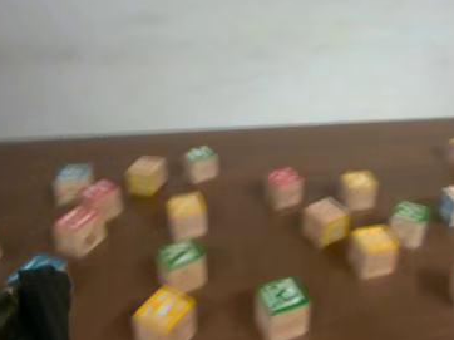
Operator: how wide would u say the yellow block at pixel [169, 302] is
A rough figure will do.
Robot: 3 centimetres
